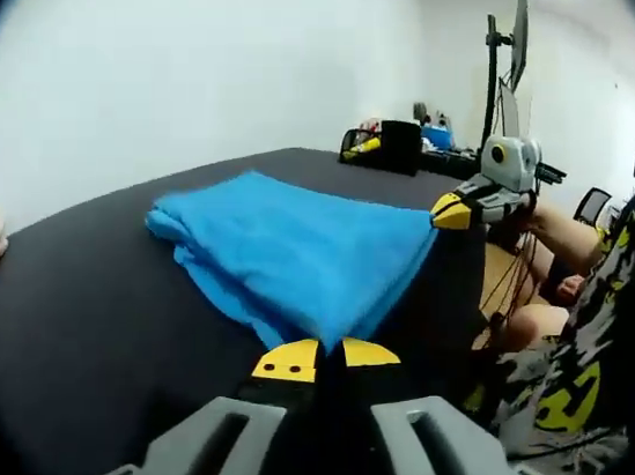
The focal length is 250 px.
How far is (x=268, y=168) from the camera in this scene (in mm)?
588

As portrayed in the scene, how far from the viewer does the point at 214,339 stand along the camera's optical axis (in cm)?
14.5

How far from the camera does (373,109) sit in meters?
1.306

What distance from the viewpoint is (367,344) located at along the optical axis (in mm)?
101

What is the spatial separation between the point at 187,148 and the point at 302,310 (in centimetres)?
62.6

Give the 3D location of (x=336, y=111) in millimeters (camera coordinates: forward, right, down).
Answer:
(1036, 85, -588)

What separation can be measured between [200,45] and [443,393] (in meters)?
0.805

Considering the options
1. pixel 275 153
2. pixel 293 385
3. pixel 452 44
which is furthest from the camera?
pixel 452 44

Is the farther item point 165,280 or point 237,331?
point 165,280

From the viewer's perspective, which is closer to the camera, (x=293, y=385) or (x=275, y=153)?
(x=293, y=385)

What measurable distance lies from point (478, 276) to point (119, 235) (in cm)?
45.0

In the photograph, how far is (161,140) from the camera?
19.66 inches

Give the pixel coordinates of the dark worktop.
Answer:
(87, 335)

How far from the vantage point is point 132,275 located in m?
0.190

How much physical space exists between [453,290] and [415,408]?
0.583 ft

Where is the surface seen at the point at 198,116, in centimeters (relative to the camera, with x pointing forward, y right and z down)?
(55.6, -33.0, -33.1)

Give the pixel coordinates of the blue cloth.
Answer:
(296,255)

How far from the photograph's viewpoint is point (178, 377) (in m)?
0.113

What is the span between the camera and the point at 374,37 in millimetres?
1046
